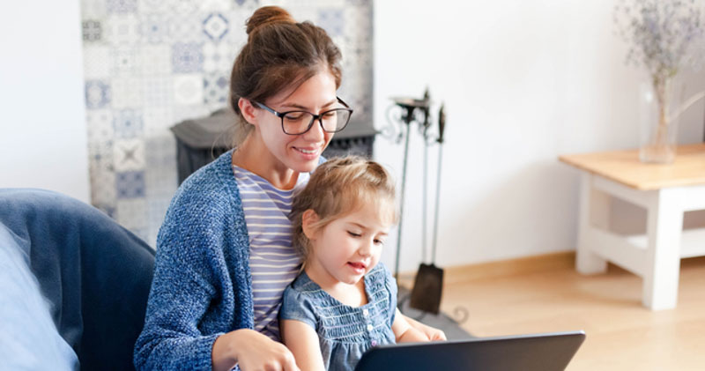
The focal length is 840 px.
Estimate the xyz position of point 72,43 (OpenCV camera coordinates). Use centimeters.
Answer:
(-90, -46, 271)

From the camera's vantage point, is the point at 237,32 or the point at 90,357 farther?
the point at 237,32

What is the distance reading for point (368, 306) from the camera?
1564 millimetres

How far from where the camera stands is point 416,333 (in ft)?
5.38

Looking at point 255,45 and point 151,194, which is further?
point 151,194

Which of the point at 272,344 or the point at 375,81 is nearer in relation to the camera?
the point at 272,344

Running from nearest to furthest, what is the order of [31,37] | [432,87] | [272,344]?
1. [272,344]
2. [31,37]
3. [432,87]

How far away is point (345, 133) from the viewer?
111 inches

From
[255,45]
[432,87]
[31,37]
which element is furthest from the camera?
[432,87]

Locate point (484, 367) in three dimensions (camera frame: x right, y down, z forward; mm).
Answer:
(197, 272, 1260)

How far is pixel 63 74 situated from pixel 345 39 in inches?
39.6

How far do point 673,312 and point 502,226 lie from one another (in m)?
0.75

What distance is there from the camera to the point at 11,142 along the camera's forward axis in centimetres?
270

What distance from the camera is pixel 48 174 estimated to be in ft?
9.08

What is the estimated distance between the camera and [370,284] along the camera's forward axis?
63.2 inches

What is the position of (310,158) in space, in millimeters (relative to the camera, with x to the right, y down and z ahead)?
(-73, -48, 1465)

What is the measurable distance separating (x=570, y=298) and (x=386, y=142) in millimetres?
949

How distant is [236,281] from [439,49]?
1.97 metres

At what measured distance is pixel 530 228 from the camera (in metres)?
3.58

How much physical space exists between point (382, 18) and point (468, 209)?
2.87ft

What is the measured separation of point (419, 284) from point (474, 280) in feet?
1.81

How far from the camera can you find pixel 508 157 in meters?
3.44

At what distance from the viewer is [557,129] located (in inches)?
137
